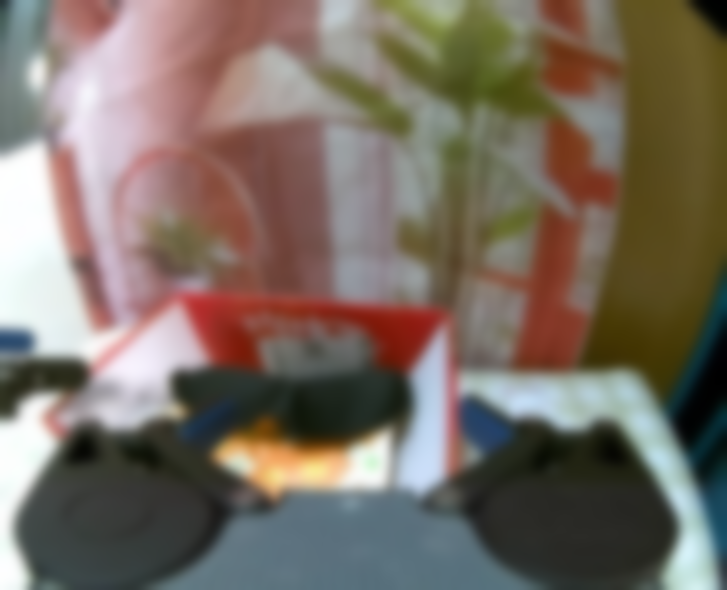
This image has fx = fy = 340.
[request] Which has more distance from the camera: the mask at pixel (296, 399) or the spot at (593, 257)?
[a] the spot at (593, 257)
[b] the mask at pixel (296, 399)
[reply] a
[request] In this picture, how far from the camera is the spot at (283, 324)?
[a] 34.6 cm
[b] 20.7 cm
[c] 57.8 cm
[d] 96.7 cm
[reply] a
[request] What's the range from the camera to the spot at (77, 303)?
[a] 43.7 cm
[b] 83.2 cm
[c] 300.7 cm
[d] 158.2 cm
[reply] b
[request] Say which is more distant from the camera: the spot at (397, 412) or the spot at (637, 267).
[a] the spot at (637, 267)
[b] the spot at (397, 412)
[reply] a
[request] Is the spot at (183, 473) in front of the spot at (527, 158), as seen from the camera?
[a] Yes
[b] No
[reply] a
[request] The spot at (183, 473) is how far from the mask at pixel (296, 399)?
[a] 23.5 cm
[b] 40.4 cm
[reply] a
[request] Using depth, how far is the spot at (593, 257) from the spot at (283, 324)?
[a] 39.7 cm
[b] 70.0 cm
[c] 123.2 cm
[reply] a
